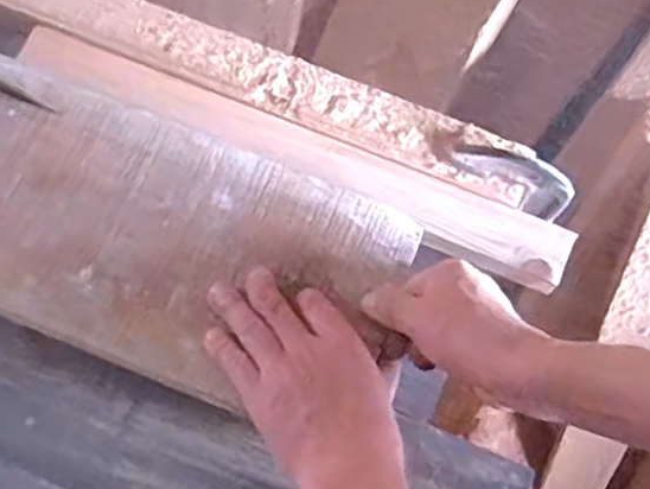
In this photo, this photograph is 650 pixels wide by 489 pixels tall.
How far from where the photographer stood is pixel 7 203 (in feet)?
1.86

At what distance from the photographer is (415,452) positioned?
1.925ft

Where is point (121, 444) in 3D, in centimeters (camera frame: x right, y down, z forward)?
(-14.6, 14.3, 58.1)

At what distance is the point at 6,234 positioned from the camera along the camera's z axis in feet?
1.84

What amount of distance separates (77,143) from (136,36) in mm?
109

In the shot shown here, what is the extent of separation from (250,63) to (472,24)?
1.061 ft

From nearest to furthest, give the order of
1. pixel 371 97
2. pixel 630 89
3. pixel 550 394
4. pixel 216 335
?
pixel 550 394, pixel 216 335, pixel 371 97, pixel 630 89

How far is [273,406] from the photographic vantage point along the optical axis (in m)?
0.50

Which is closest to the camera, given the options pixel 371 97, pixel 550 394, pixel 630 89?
pixel 550 394

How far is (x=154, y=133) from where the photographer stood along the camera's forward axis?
59.6cm

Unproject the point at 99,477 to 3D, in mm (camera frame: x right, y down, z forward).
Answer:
(-160, 165, 574)

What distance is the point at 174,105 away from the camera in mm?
632

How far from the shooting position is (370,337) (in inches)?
22.29

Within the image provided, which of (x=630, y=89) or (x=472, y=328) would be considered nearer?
(x=472, y=328)

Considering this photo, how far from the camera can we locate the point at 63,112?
59.7cm

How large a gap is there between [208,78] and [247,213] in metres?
0.12

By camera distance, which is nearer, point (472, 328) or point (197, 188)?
point (472, 328)

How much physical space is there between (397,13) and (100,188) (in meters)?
0.42

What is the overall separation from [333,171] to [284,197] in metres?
0.06

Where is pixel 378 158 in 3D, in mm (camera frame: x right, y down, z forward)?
(42, -67, 623)

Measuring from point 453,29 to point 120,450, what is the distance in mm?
552

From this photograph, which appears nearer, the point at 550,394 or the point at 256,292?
the point at 550,394

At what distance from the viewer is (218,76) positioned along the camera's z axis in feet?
2.07
